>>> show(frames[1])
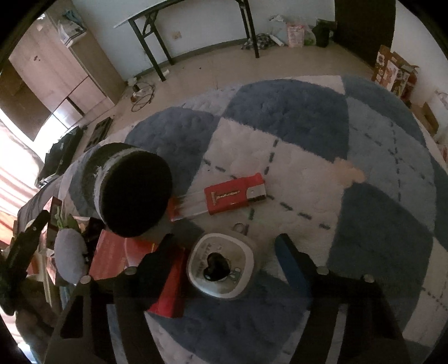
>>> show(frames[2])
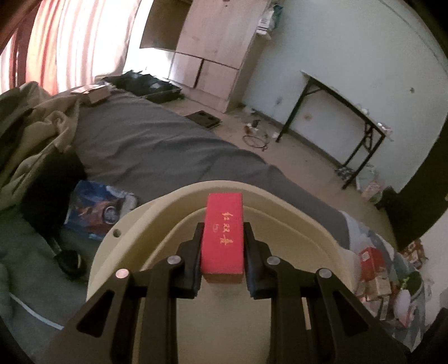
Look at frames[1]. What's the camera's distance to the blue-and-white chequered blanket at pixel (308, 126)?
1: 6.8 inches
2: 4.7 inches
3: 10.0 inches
1

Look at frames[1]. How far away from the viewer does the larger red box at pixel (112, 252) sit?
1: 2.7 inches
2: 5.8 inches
2

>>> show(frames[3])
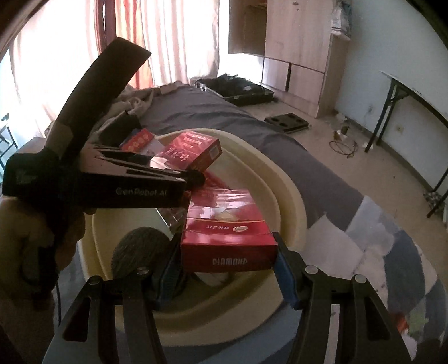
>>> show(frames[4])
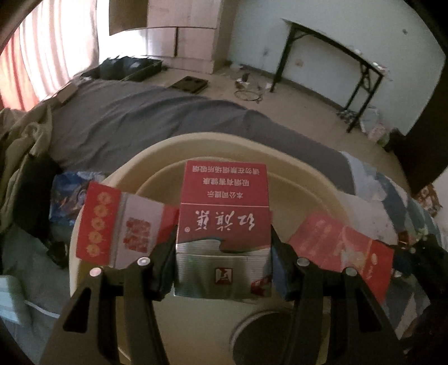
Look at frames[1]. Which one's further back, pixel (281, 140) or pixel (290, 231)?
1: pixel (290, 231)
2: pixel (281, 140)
2

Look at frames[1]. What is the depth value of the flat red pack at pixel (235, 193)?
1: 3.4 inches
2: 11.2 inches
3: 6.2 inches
3

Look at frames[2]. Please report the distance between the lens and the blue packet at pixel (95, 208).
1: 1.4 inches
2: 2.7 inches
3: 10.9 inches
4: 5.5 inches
4

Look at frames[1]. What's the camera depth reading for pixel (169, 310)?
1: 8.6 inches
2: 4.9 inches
2

